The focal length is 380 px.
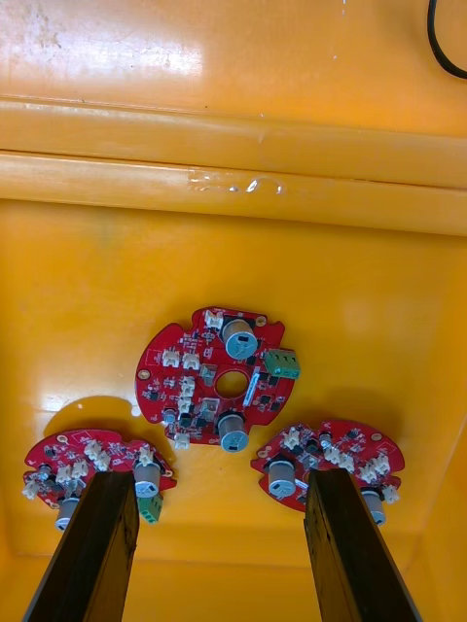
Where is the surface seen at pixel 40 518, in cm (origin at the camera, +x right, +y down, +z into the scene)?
(-13.0, 15.4, 26.8)

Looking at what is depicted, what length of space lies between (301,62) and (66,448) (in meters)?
0.239

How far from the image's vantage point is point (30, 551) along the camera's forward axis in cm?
28.0

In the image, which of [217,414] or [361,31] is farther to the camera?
[217,414]

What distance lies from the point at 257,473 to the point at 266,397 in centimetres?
6.3

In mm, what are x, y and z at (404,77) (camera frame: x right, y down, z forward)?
(80, -99, 167)

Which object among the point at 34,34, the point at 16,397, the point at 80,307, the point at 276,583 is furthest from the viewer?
the point at 276,583

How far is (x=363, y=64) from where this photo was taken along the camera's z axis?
0.543 ft

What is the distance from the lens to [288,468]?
23.0 centimetres

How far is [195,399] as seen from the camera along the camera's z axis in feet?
0.714

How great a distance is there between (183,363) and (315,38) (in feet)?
0.531

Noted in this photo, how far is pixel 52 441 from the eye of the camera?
0.735 ft

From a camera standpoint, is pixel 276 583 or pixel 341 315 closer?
pixel 341 315

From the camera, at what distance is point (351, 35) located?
0.530 ft

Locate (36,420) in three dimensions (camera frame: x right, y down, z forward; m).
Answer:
(-0.115, 0.073, 0.233)

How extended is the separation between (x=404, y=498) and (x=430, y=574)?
2.19 inches

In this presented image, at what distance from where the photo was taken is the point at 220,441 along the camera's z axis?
0.217 meters

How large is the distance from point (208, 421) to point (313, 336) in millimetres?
79

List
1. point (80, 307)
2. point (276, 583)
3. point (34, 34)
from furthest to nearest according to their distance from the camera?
1. point (276, 583)
2. point (80, 307)
3. point (34, 34)

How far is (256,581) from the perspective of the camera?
0.927ft

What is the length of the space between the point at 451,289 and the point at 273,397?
11.4 centimetres

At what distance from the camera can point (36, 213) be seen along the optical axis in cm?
18.3

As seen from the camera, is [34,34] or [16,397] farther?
[16,397]
